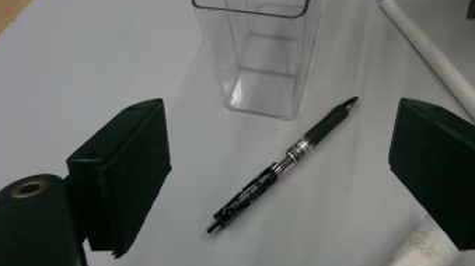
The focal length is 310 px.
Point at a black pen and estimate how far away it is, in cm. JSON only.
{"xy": [266, 178], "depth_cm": 20.8}
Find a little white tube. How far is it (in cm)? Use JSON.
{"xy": [471, 100], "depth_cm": 22.3}
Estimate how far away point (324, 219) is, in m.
0.203
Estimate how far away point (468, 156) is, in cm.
7.4
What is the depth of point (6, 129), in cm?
26.1
